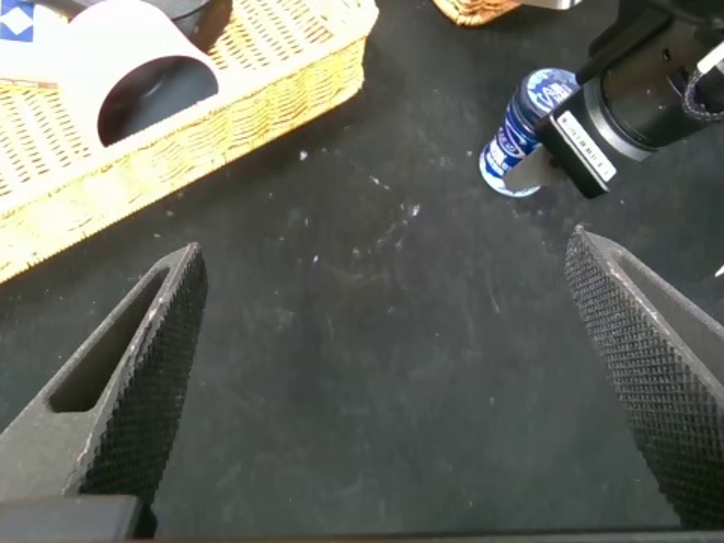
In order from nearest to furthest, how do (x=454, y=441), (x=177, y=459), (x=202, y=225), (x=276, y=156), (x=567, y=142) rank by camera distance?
(x=567, y=142) < (x=177, y=459) < (x=454, y=441) < (x=202, y=225) < (x=276, y=156)

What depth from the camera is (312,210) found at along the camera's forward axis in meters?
0.34

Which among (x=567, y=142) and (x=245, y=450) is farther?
(x=245, y=450)

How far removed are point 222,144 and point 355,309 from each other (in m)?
0.14

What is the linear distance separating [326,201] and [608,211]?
0.692 feet

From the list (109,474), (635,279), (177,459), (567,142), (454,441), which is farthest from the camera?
(454,441)

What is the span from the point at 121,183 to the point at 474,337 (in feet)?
0.80

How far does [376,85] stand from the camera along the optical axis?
382 mm

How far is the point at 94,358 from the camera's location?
0.260ft

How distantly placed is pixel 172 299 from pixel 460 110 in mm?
339

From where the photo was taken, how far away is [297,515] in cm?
28.0

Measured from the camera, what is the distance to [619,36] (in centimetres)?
24.0

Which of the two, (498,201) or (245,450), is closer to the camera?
(245,450)

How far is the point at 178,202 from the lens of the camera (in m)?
0.33

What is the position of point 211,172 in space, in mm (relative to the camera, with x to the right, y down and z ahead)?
(-107, -70, 343)

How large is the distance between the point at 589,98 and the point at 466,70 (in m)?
0.17

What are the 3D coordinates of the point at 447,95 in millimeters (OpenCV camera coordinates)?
(68, -140, 388)

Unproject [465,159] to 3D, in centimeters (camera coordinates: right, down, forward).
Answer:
(7.8, -8.5, 37.0)

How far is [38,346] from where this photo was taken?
0.966 feet

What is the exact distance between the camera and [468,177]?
14.40 inches

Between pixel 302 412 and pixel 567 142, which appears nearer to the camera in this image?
pixel 567 142

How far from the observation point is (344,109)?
372 millimetres

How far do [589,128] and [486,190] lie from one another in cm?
11.7
